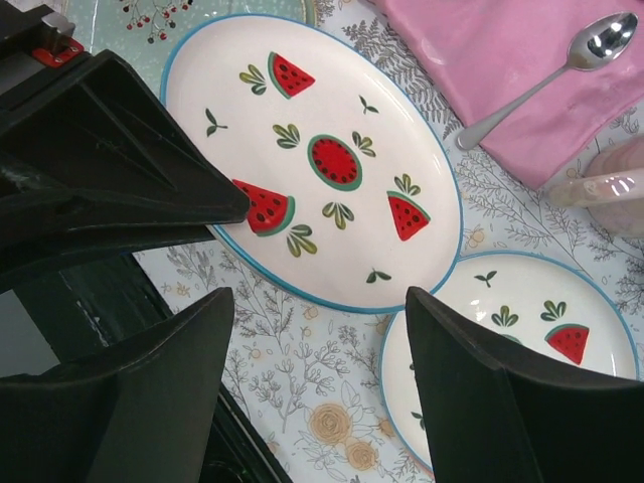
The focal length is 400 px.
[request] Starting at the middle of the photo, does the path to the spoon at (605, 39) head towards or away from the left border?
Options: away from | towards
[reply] away from
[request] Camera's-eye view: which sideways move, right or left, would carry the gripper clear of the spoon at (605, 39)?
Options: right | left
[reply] left
